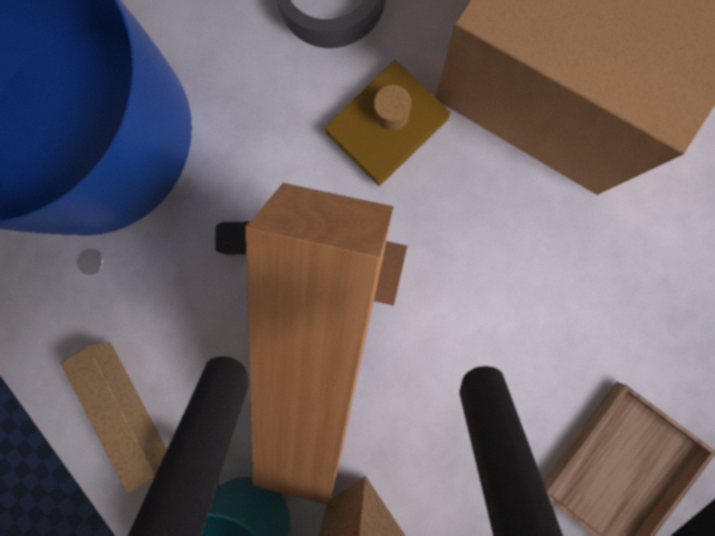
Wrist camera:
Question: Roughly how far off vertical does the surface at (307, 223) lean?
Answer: 39°

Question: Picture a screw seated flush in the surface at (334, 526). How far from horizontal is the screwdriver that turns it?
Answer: 0°

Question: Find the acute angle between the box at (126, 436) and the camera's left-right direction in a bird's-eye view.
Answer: 59°

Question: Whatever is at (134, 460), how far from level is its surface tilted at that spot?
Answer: 0°

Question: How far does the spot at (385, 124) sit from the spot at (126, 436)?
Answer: 33 centimetres

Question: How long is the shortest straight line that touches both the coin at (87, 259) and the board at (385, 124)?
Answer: 23 centimetres

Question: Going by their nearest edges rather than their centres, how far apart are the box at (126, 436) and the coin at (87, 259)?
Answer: 6 centimetres

